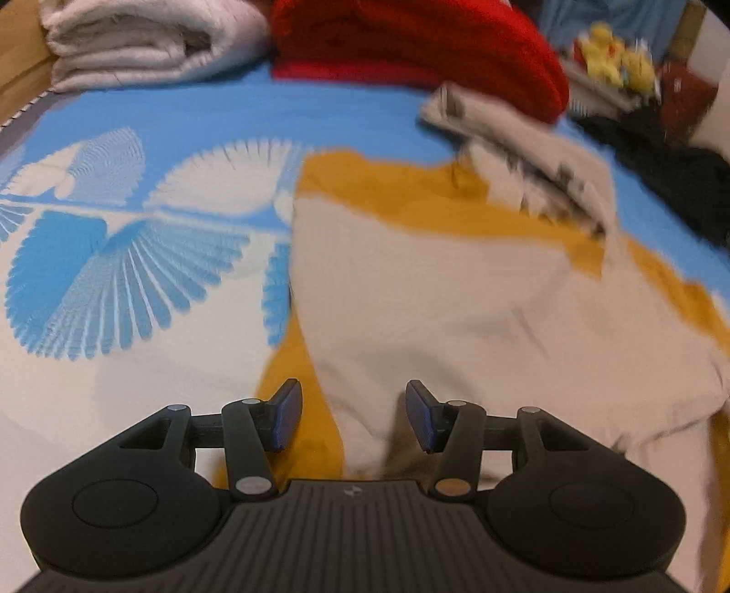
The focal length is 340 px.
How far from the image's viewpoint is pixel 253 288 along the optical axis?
0.253m

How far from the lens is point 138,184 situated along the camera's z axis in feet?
0.987

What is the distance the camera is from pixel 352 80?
0.510 meters

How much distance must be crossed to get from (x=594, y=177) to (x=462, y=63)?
31.1cm

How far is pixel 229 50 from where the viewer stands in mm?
418

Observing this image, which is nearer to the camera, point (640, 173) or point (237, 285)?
point (237, 285)

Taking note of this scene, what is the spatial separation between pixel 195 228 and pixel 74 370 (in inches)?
6.35

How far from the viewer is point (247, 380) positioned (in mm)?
213

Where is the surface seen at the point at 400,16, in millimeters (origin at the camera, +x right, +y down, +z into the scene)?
(66, -463, 395)

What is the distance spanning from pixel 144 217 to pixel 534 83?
0.640m

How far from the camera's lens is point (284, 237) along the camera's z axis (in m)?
0.287

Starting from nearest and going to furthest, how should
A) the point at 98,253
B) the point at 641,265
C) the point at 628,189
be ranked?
the point at 98,253
the point at 641,265
the point at 628,189

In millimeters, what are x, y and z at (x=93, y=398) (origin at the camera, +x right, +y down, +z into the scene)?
(-183, 62, 179)

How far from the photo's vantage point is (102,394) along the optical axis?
18.3cm

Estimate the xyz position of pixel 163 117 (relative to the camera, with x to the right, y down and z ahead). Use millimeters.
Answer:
(-289, -283, 389)

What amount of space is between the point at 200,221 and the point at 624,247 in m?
0.486

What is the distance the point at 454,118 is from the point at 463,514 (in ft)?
1.716

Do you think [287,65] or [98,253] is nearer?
[98,253]

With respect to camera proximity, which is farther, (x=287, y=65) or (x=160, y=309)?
(x=287, y=65)

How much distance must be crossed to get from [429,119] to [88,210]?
0.458 meters

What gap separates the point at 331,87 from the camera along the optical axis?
501 millimetres

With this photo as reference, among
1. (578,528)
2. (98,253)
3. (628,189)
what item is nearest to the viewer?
(578,528)

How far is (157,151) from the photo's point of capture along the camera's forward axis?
33.8 cm
